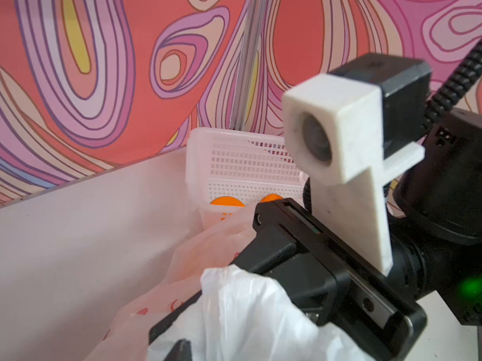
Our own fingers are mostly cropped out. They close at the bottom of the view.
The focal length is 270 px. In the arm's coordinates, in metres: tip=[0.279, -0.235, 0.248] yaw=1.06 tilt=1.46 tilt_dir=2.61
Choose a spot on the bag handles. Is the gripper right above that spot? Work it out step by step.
Bag handles: at (250, 332)
Going straight down, the gripper lands: below the picture
Offset right in the picture: about -0.002 m
Offset up in the picture: about 0.002 m
Picture right, in the arm's axes = (cos(yaw), sin(yaw)) = (cos(1.06), sin(1.06)) = (0.489, 0.872)
Picture up, in the arm's axes = (-sin(yaw), cos(yaw)) = (-0.872, 0.489)
Move = offset right * picture right + offset up * picture up = -0.002 * (0.489, 0.872) + 0.002 * (-0.872, 0.489) = (-0.003, -0.001) m
New position = tip + move = (0.279, -0.235) + (-0.003, -0.001) = (0.276, -0.236) m
Distance to move = sqrt((-0.003)^2 + (-0.001)^2) = 0.003 m
Lined up (within 0.02 m)? 0.003 < 0.02, so yes
